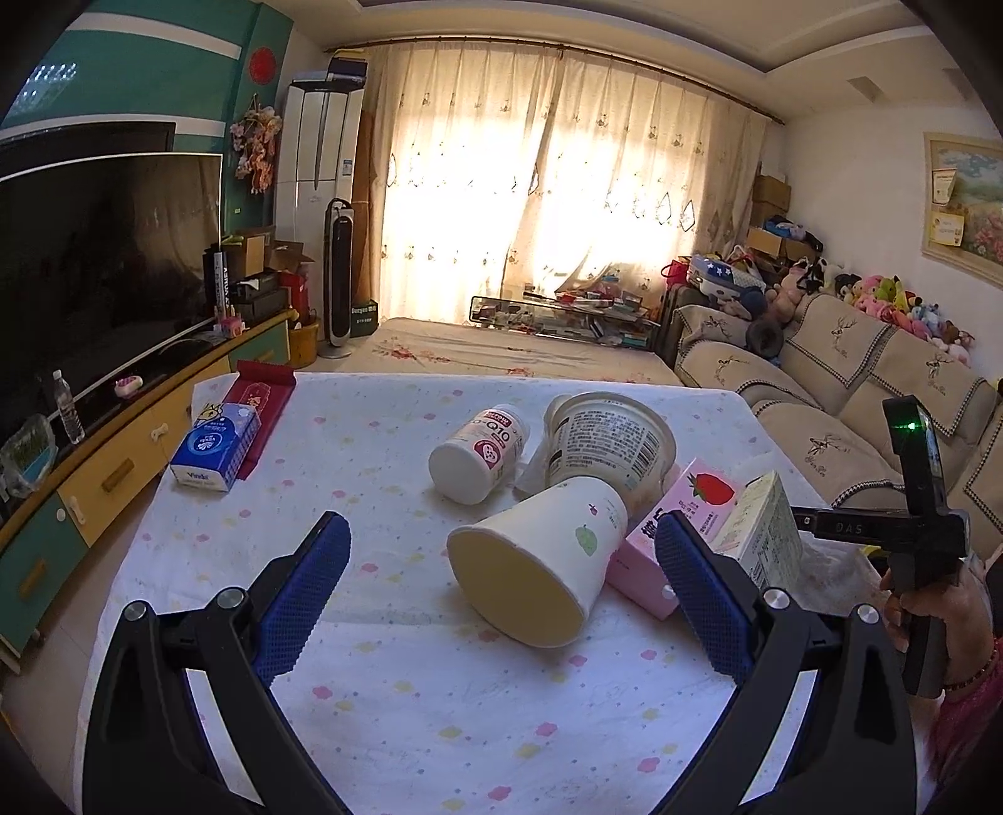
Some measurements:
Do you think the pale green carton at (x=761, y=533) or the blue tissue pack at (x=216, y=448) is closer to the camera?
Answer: the pale green carton
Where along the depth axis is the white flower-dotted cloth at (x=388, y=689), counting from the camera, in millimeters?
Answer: Approximately 142 mm.
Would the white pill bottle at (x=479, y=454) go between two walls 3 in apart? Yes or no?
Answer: Yes
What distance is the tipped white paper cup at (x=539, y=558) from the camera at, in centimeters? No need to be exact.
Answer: The depth is 15 cm.
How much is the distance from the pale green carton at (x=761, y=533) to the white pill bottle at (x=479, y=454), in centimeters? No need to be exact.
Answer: About 18 cm, straight-line.
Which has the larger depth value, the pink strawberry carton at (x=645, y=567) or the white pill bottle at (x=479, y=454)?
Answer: The white pill bottle is deeper.
